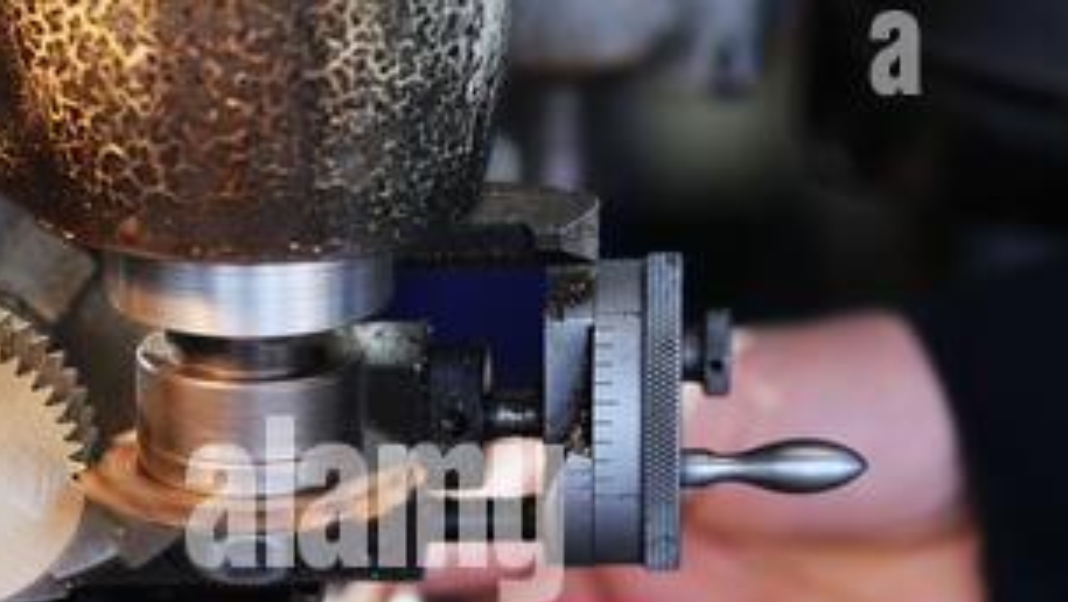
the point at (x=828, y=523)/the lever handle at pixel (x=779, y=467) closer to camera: the lever handle at pixel (x=779, y=467)
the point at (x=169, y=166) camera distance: 776 millimetres
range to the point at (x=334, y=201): 783 millimetres
